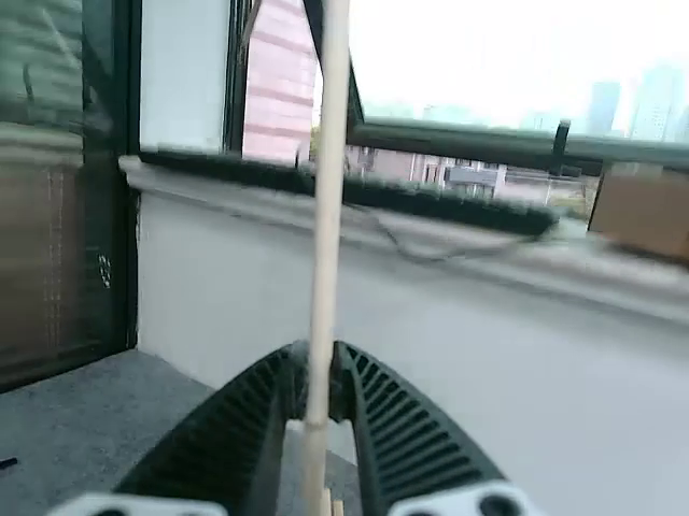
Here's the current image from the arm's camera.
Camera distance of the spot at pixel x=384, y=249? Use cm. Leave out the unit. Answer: 44.7
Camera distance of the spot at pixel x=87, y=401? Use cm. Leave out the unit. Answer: 56.5
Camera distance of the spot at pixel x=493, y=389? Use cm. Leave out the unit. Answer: 41.5
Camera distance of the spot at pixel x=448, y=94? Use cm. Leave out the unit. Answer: 73.3
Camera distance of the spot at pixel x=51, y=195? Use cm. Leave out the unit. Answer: 58.2
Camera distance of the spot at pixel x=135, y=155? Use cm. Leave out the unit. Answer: 63.1
